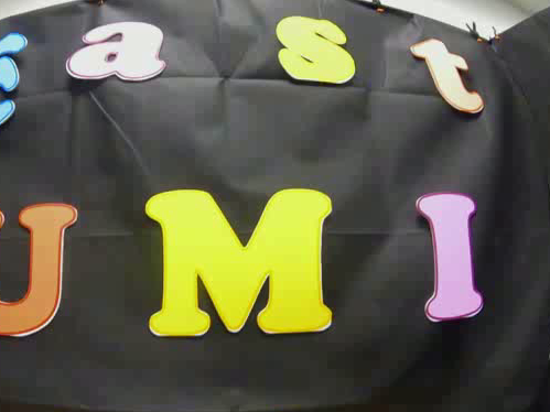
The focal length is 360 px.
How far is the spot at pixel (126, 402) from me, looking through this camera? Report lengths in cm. 46.8 cm.
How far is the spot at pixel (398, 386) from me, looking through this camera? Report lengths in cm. 61.3 cm.
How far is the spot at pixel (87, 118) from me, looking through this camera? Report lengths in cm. 60.5 cm.
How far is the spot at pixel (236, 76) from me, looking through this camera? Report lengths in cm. 68.8 cm.
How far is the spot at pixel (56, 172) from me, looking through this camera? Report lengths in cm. 55.9 cm.
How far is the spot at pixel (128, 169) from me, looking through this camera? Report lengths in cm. 59.1 cm.
